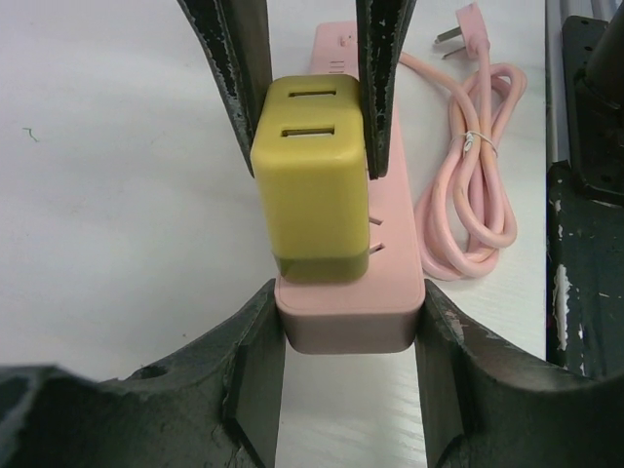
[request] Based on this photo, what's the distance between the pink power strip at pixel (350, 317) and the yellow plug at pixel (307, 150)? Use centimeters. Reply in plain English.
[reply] As the crow flies, the pink power strip at pixel (350, 317) to the yellow plug at pixel (307, 150) is 5 centimeters.
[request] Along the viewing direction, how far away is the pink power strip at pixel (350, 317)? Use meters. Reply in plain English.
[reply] Measured from the camera, the pink power strip at pixel (350, 317) is 0.12 meters away.
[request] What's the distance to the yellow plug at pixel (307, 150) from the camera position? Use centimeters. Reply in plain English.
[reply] The camera is separated from the yellow plug at pixel (307, 150) by 9 centimeters.
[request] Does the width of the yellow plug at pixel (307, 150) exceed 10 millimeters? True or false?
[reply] true
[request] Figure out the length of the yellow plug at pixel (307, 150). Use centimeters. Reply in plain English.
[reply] The physical length of the yellow plug at pixel (307, 150) comes to roughly 6 centimeters.
